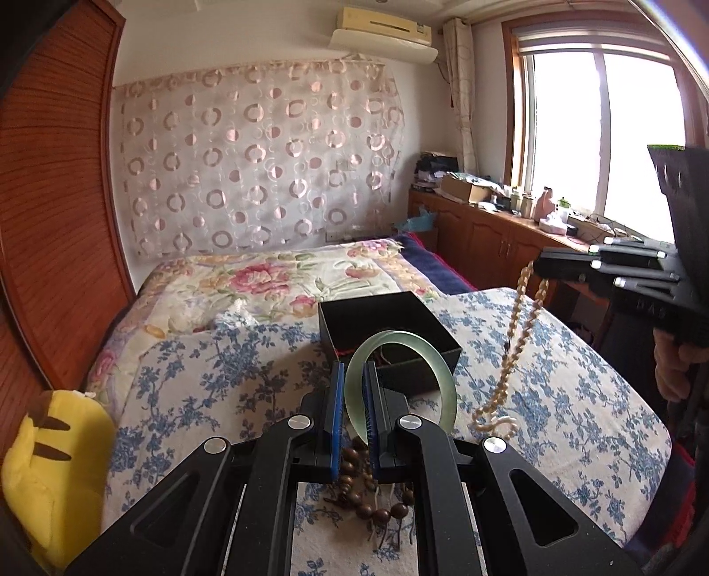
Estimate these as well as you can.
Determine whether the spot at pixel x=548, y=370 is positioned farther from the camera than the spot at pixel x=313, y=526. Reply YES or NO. YES
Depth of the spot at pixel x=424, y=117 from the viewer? around 1.956 m
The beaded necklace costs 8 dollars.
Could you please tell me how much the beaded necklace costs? The beaded necklace costs 8 dollars.
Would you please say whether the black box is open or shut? The black box is open.
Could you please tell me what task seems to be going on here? Handling jewelry near a box
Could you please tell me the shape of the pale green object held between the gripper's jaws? It is shaped like a ring.
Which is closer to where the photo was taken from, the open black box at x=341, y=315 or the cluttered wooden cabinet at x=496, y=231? the open black box
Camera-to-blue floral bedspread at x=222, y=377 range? around 0.297 m
